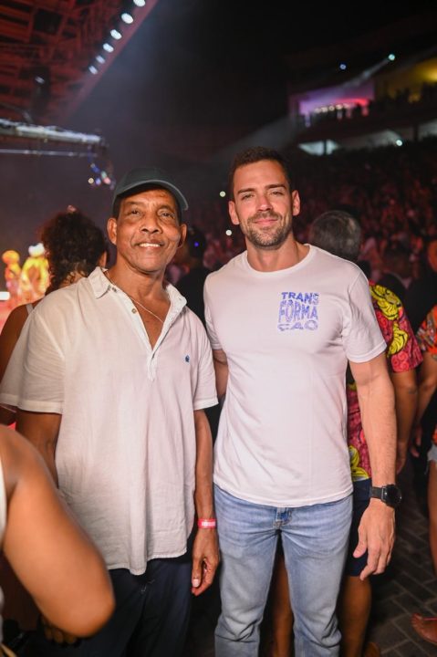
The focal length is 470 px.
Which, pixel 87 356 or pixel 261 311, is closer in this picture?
pixel 87 356

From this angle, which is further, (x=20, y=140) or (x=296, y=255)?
(x=20, y=140)

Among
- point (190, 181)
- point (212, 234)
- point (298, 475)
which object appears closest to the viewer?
point (298, 475)

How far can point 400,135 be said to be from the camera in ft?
72.9

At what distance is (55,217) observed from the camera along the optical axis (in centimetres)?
292

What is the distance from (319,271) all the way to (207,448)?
92 centimetres

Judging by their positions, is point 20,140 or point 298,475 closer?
point 298,475

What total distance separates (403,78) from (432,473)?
86.9 feet

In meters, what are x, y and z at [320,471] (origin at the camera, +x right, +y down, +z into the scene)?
(0.43, 0.60, 1.96)

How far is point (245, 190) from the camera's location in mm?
2131

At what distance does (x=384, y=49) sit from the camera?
23.7 m

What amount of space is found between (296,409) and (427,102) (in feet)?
71.0

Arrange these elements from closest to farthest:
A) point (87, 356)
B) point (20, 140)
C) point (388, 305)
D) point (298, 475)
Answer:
point (87, 356) → point (298, 475) → point (388, 305) → point (20, 140)

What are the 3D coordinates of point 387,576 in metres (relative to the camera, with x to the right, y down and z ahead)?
(1.18, 1.73, 3.27)

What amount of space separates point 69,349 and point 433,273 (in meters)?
3.28

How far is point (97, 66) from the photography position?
29.7 feet

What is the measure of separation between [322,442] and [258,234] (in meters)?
0.94

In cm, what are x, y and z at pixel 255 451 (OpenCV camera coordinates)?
(16, 53, 201)

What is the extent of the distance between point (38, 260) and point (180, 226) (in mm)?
7834

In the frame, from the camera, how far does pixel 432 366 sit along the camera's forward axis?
9.48ft

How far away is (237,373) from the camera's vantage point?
2092 mm

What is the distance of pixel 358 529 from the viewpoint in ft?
7.30

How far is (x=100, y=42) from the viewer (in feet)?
26.9
